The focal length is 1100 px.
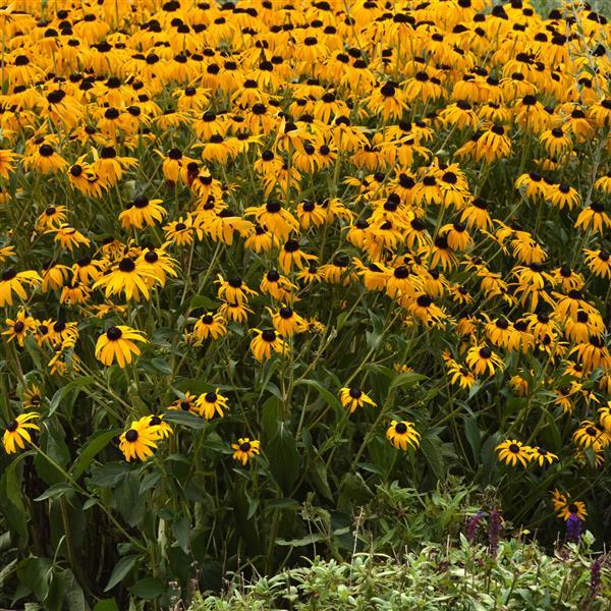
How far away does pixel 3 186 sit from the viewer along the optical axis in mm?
3715

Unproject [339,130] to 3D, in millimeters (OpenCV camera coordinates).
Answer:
(120, -615, 3889)

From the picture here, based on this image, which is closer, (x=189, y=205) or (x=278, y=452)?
(x=278, y=452)

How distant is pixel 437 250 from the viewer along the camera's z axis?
3.59m

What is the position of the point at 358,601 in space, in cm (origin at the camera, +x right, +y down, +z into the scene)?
(12, 66, 247)

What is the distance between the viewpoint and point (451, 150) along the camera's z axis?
4.68 m

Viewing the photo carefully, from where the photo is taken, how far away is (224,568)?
3.27 meters

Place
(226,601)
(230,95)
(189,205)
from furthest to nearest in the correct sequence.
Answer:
1. (230,95)
2. (189,205)
3. (226,601)

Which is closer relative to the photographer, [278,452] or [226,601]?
[226,601]

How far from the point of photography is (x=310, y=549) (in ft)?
11.2

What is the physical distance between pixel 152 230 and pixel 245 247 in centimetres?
31

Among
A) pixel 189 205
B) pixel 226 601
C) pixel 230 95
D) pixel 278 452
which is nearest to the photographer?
pixel 226 601

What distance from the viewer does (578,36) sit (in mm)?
4805

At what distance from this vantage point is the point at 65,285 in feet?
12.1

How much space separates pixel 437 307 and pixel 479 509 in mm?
804

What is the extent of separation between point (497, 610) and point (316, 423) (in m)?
1.02

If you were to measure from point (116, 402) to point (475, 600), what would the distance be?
4.40 ft

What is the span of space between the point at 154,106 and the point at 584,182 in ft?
6.13

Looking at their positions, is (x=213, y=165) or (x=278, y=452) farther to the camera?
(x=213, y=165)

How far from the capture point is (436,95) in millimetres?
4340

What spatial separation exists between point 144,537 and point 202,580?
21cm

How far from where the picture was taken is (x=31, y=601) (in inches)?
136

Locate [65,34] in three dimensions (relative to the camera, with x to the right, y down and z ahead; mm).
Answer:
(-1056, -1195, 4863)
